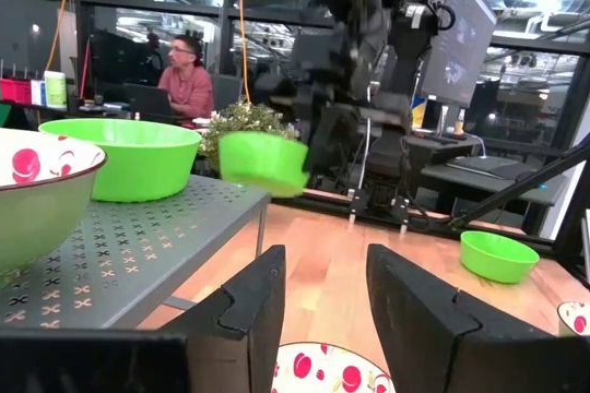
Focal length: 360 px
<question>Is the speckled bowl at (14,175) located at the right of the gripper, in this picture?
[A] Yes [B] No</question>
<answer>[B] No</answer>
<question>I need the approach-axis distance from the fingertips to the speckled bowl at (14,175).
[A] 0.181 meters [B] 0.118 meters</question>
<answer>[B] 0.118 meters</answer>
